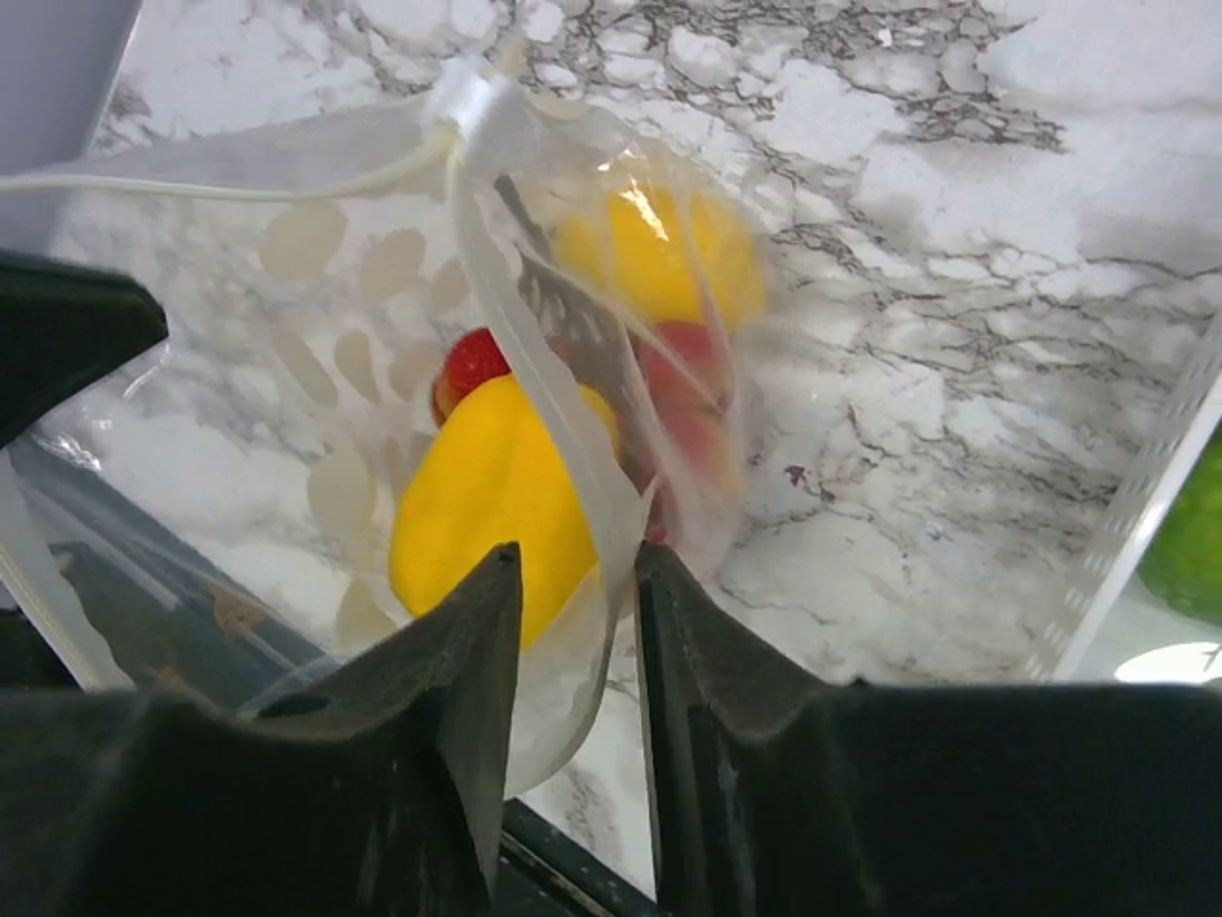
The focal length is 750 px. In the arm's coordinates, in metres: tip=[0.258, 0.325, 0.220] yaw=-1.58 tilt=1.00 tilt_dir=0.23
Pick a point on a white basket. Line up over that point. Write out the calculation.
White basket: pixel (1131, 612)
Where the gripper would land: (764, 542)
Offset right in the picture: about 0.140 m
Offset up in the picture: about -0.029 m
Picture right, in the arm's axes = (cos(yaw), sin(yaw)) = (cos(-1.58), sin(-1.58)) = (-0.009, -1.000)
Picture up, in the arm's axes = (-sin(yaw), cos(yaw)) = (1.000, -0.009)
Move = offset right * picture right + offset up * picture up = 0.140 * (-0.009, -1.000) + (-0.029) * (1.000, -0.009) = (-0.030, -0.140) m
Target = tip + move = (0.258, 0.325) + (-0.030, -0.140) = (0.228, 0.185) m
Distance to move = sqrt((-0.030)^2 + (-0.140)^2) = 0.143 m
Lined up to begin with (within 0.02 m)? 0.143 >= 0.02, so no
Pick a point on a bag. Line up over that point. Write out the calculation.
Bag: pixel (316, 256)
Where the gripper would land: (764, 542)
Offset right in the picture: about -0.251 m
Offset up in the picture: about 0.165 m
Picture right, in the arm's axes = (cos(yaw), sin(yaw)) = (cos(-1.58), sin(-1.58)) = (-0.009, -1.000)
Picture up, in the arm's axes = (-sin(yaw), cos(yaw)) = (1.000, -0.009)
Move = offset right * picture right + offset up * picture up = -0.251 * (-0.009, -1.000) + 0.165 * (1.000, -0.009) = (0.167, 0.250) m
Target = tip + move = (0.258, 0.325) + (0.167, 0.250) = (0.425, 0.575) m
Distance to move = sqrt(0.167^2 + 0.250^2) = 0.301 m
Lined up to begin with (within 0.02 m)? 0.301 >= 0.02, so no
